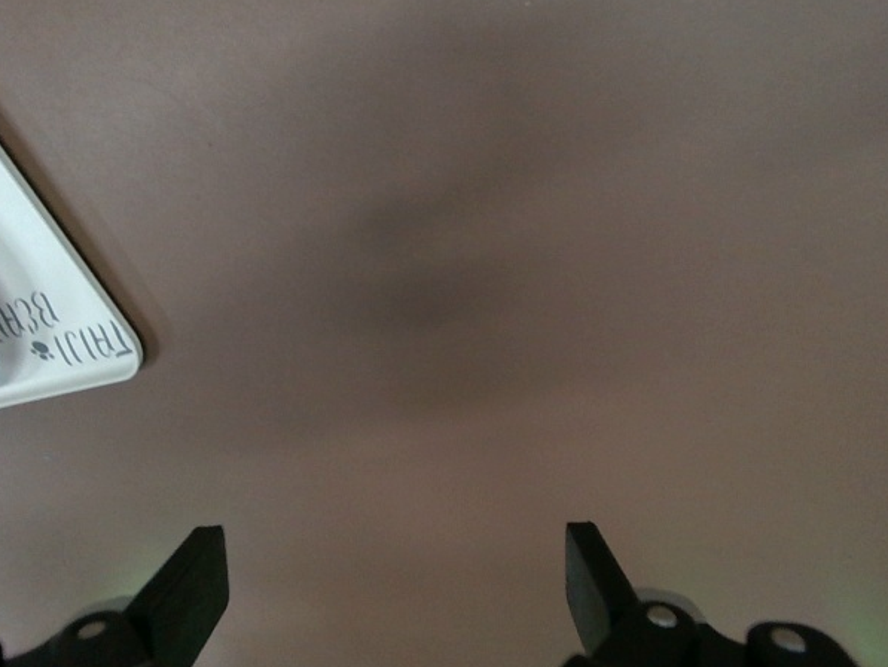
Question: Please report the left/right offset of the tray at (x=46, y=322) from the gripper. Tell me briefly.
Answer: Roughly 29.7 cm to the left.

Question: Advance the TCP 50 cm along its approach direction: would it remain short of the tray at (x=46, y=322)? (Y/N)
Answer: N.

Question: Using the camera on the wrist, should the hand be nudged up or down to point right at the tray at (x=46, y=322)? Tell me briefly.
Answer: Move the hand up.

